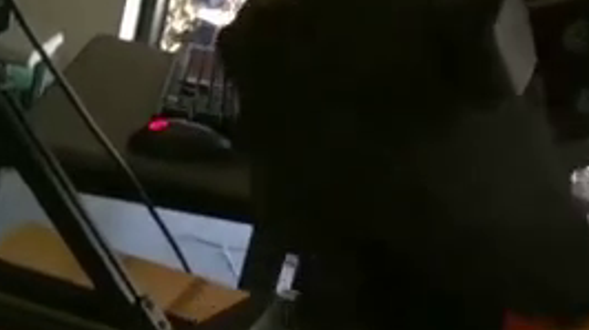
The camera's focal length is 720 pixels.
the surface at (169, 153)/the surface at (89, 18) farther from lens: the surface at (89, 18)
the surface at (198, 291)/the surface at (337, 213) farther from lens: the surface at (198, 291)
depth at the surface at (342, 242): 0.13 metres
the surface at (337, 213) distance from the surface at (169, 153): 0.79 metres
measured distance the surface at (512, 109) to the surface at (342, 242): 0.04 metres
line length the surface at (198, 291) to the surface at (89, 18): 2.96 metres
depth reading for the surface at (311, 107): 0.12 metres
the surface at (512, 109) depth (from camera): 0.11 metres
